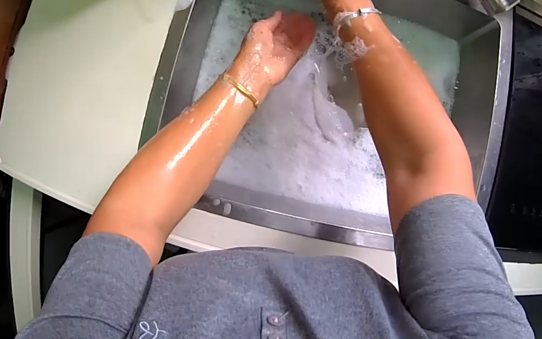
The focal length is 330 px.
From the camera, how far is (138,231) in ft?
0.939

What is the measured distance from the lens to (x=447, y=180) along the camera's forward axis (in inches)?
10.33

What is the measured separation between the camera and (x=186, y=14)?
1.440 feet

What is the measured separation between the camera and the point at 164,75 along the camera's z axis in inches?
17.68

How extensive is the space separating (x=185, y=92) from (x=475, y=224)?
51.8cm

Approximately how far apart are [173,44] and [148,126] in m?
0.125

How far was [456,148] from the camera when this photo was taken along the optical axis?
268mm

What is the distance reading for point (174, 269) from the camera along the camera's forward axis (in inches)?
10.52

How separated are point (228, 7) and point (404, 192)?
49.4 cm

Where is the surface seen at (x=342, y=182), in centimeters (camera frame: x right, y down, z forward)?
(13.1, 2.6, 60.7)

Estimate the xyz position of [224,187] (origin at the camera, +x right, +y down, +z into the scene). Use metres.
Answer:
(-0.077, 0.031, 0.547)

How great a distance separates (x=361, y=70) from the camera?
1.055 ft

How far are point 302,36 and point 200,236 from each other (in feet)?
1.066

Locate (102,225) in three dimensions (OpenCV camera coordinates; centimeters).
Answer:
(-15.7, 5.8, 27.9)

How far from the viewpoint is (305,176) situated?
0.610 meters

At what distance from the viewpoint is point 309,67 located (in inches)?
23.42
